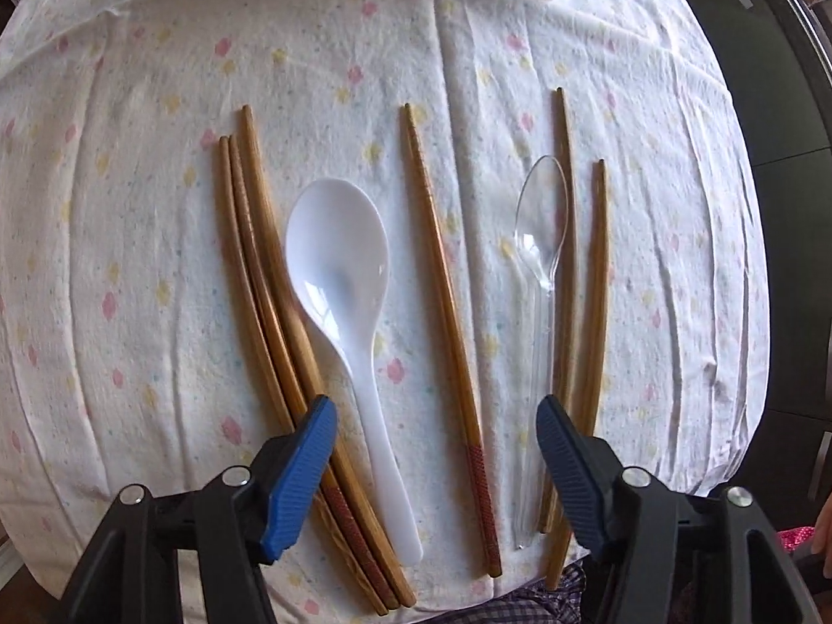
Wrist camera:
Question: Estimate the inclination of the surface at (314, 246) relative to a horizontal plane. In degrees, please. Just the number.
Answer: 3

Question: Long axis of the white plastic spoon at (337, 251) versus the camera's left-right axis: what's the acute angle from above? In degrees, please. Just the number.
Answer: 84

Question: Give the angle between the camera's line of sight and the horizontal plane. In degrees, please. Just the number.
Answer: 77

